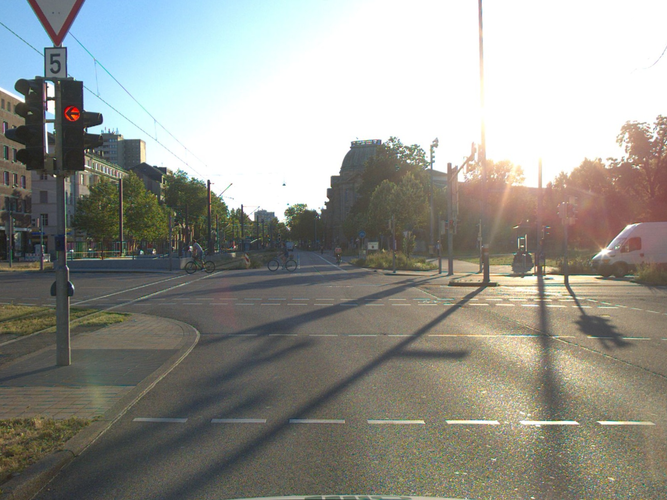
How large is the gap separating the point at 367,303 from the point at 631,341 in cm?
793

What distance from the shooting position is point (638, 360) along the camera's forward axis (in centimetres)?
940

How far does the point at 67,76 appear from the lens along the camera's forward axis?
27.9 ft

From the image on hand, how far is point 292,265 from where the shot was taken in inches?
1686

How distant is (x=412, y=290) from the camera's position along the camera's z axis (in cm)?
2345

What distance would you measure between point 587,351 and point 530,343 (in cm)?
95

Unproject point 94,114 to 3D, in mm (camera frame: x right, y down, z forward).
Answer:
(-3049, -1644, 8529)

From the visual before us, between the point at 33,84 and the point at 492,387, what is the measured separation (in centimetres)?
656

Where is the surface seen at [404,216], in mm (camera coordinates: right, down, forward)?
(5816, -2669, 55209)

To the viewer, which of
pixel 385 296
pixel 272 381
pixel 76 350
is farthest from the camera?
pixel 385 296

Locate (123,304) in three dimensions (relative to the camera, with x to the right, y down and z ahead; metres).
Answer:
(-5.75, 1.42, 18.31)

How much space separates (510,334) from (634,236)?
2640 cm

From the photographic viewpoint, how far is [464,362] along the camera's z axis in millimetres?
9062

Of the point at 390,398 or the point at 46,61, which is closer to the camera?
the point at 390,398

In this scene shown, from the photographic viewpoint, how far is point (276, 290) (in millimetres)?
23508

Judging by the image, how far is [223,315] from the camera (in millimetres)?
15218

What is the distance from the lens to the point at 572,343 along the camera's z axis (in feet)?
36.3

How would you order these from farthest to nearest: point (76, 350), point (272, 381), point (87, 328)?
point (87, 328) → point (76, 350) → point (272, 381)

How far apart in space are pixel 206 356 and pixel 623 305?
13.3 metres

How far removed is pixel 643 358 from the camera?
9.57 metres

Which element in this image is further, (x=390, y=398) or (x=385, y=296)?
(x=385, y=296)

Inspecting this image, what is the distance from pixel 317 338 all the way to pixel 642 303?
38.8ft

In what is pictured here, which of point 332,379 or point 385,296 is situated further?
point 385,296
